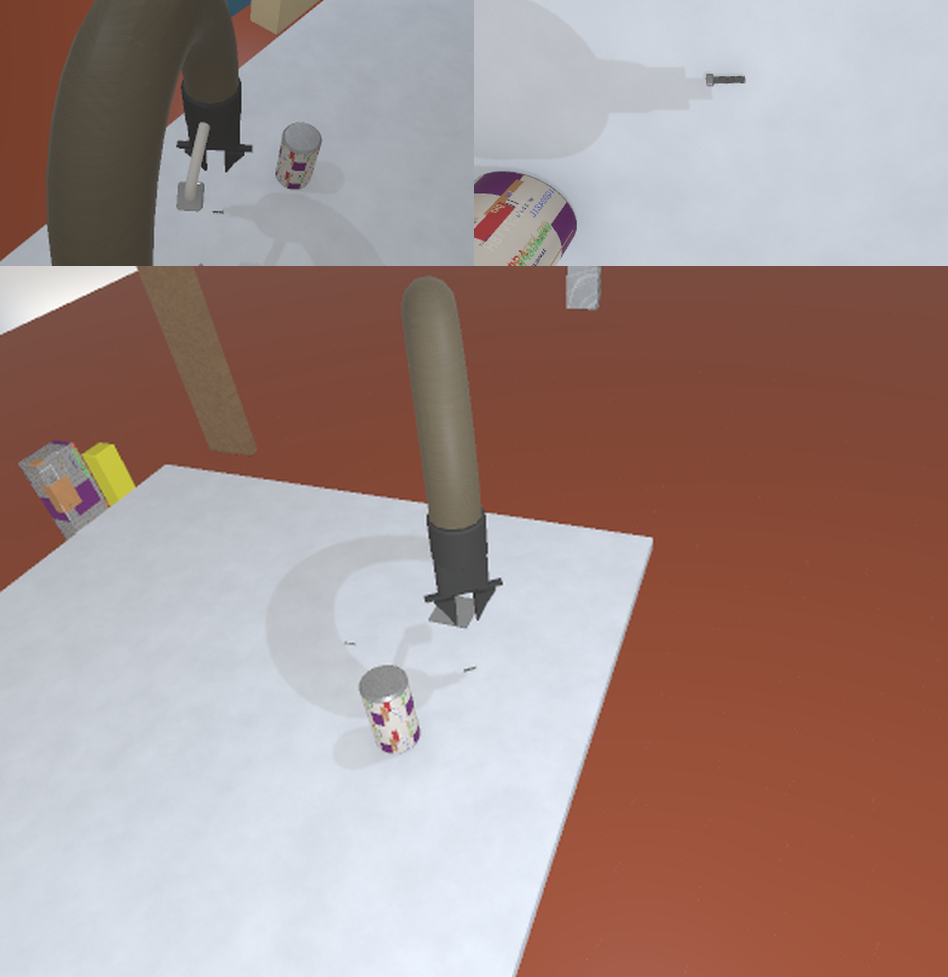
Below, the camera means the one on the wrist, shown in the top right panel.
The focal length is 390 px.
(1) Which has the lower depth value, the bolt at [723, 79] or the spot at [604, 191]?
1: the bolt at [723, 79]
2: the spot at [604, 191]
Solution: 1
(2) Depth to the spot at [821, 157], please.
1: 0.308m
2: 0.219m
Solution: 2
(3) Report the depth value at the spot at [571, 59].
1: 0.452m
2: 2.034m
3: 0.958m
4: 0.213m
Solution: 4
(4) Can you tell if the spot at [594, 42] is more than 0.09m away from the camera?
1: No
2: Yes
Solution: 2
